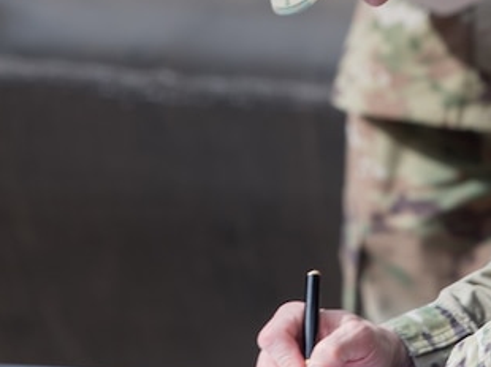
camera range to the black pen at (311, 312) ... 2.27 meters
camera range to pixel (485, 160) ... 3.14 meters
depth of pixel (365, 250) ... 3.20 meters
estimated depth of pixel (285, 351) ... 2.26 meters
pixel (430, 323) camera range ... 2.28 meters
